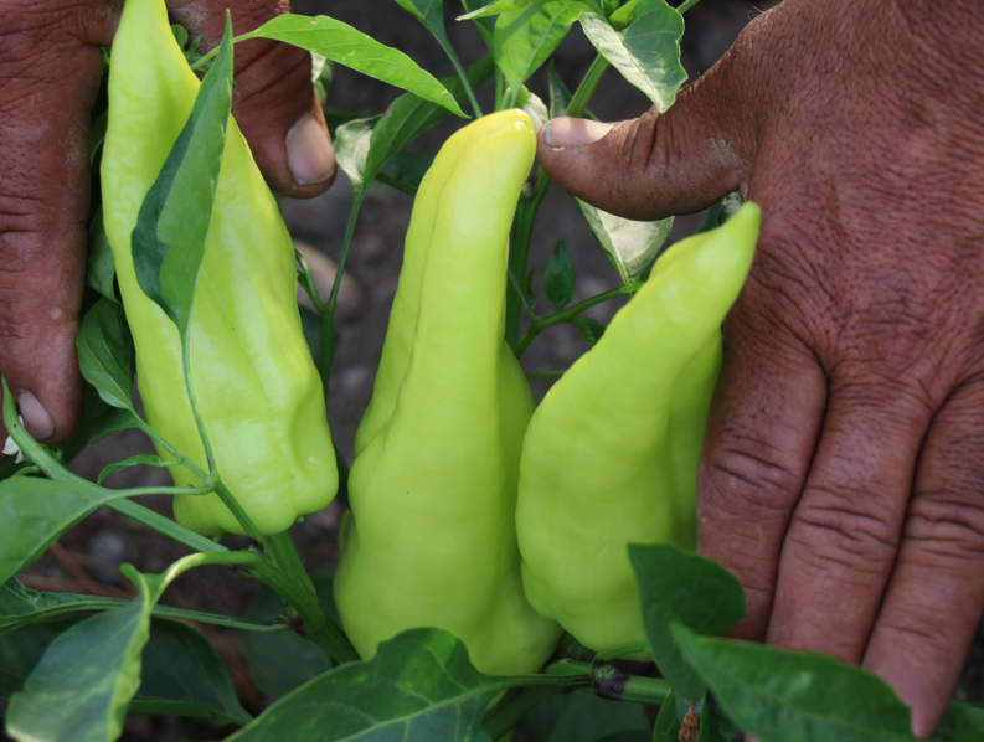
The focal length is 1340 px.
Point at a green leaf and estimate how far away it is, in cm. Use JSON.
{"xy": [185, 197], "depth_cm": 24.7}
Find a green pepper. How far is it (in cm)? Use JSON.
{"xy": [449, 423], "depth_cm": 27.0}
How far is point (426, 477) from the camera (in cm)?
27.7
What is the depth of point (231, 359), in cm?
27.8
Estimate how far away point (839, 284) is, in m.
0.287
